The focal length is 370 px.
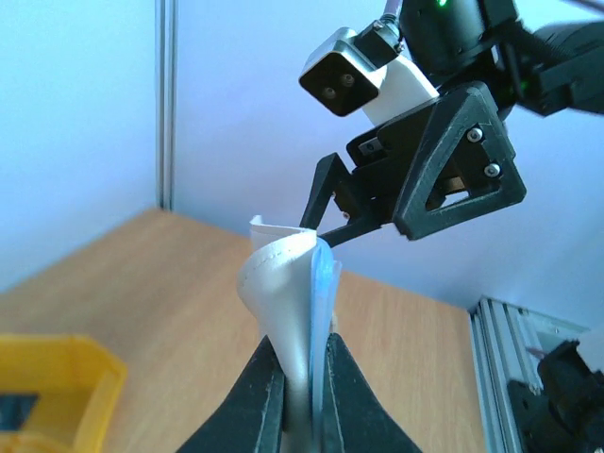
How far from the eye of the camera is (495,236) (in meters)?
0.69

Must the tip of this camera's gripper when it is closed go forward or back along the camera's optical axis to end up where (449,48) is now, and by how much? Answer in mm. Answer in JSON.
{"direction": "forward", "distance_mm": 159}

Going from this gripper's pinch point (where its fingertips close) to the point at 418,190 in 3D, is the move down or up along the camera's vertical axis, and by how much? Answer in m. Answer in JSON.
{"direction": "up", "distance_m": 0.049}

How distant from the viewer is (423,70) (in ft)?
0.90

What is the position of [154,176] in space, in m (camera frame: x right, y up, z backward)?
(-0.323, 0.107, -0.822)

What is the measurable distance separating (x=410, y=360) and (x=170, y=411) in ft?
1.15

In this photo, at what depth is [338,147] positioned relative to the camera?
2.315 feet

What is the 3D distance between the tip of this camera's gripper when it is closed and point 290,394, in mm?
16

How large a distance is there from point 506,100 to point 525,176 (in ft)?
1.41

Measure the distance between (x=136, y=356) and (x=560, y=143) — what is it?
72.1cm

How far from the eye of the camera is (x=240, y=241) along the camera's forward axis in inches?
30.76

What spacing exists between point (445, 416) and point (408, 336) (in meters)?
0.14

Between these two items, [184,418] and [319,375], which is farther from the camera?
[184,418]

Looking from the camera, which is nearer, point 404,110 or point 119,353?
point 404,110

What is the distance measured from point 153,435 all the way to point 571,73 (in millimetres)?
503

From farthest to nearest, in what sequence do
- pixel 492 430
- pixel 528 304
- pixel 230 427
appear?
pixel 528 304, pixel 492 430, pixel 230 427

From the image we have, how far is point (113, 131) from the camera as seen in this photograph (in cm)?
66.9

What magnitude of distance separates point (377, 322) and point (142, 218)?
528mm

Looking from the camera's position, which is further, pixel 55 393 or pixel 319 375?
pixel 55 393

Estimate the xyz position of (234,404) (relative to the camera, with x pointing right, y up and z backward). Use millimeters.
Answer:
(-11, -30, -61)

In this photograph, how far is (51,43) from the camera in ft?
1.67

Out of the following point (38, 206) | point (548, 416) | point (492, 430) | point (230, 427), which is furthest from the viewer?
point (38, 206)

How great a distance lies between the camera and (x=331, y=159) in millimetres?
259

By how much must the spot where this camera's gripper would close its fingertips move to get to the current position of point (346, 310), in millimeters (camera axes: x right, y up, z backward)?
(83, -117, -550)

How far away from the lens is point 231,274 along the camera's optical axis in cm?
67.8

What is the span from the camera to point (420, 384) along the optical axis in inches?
20.86

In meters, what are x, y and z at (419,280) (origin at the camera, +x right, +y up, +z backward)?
(0.252, -0.119, -0.772)
